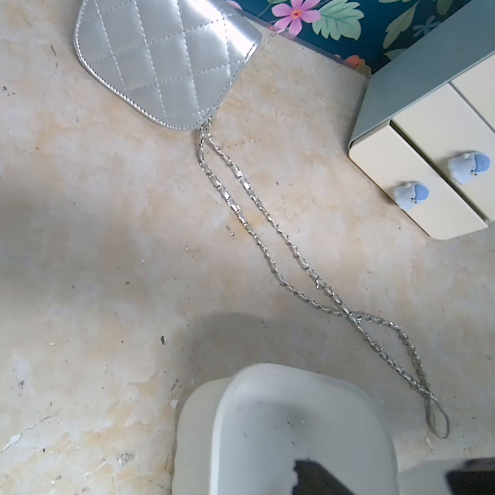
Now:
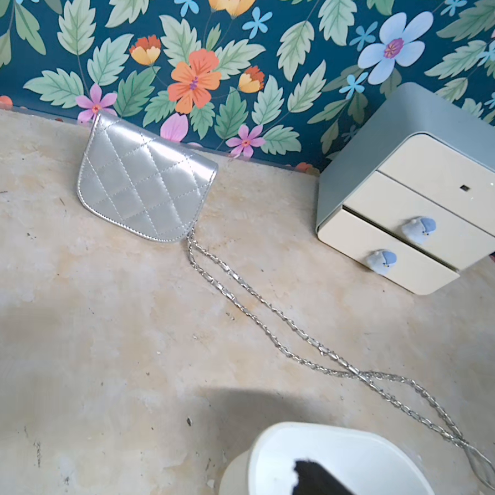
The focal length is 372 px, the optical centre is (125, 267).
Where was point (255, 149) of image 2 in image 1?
[305, 26]
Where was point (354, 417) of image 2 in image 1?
[332, 356]
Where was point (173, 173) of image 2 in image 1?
[201, 37]
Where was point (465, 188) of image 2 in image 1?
out of view
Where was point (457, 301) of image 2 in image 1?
[468, 250]
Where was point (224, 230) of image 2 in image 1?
[245, 127]
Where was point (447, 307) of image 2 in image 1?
[456, 255]
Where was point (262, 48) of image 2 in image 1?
out of view
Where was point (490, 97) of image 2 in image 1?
out of view
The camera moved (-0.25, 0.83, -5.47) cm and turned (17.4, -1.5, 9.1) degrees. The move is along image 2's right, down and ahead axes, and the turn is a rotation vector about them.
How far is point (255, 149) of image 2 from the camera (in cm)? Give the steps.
Match in image 1: (305, 26)
Lens distortion: small, but non-square pixels can throw off triangulation
Estimated depth ≈ 59.7 cm
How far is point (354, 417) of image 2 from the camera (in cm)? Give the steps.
Match in image 1: (332, 356)
Lens distortion: small, but non-square pixels can throw off triangulation
Estimated depth ≈ 37.5 cm
